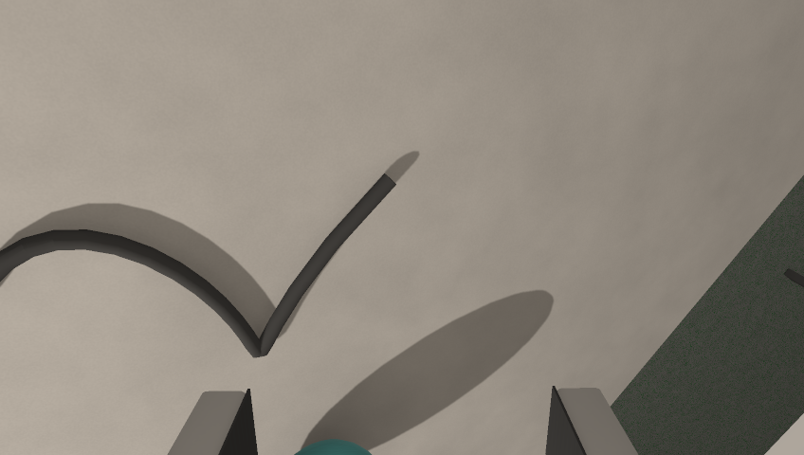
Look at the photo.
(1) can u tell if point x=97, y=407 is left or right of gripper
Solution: left
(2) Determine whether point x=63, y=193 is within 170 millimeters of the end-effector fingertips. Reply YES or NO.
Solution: YES
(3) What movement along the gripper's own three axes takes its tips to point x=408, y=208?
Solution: right 3 millimeters, then up 27 millimeters, then forward 96 millimeters
